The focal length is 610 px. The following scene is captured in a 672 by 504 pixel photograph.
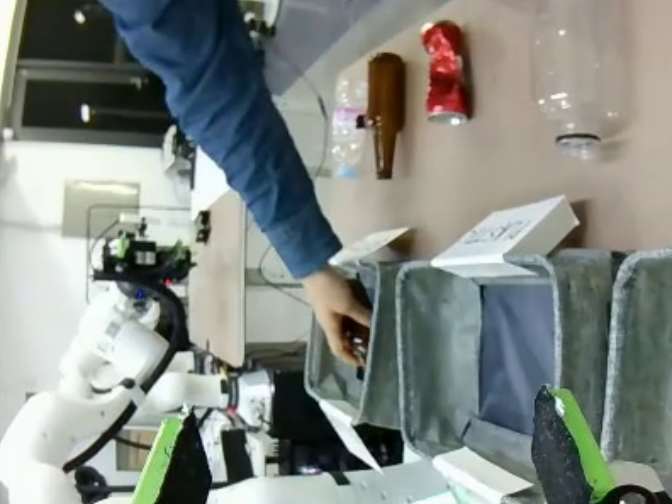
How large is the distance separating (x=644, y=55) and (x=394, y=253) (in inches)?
20.25

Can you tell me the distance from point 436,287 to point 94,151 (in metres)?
5.674

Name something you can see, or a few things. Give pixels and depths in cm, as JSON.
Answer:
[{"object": "CAN basket", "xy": [657, 365], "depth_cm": 41.0}]

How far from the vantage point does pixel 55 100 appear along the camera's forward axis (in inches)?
221.30

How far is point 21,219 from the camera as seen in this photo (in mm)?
5317

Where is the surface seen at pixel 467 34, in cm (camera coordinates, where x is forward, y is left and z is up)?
(76.1, -17.0, 28.4)

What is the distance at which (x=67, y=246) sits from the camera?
5462 millimetres

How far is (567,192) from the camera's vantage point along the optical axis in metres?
0.587

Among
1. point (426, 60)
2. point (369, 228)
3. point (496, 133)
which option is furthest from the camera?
point (369, 228)

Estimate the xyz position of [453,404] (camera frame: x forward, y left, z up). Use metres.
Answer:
(0.719, -0.142, -0.183)

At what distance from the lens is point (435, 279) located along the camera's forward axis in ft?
2.306

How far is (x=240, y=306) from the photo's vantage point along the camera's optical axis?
2090mm

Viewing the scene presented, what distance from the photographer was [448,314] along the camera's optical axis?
2.356 ft

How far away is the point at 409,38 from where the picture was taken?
3.003ft

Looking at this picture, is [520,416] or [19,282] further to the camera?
[19,282]

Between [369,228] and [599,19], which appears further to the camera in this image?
[369,228]

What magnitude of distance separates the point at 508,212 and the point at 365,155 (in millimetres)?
475

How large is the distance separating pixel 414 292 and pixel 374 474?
43.9 cm
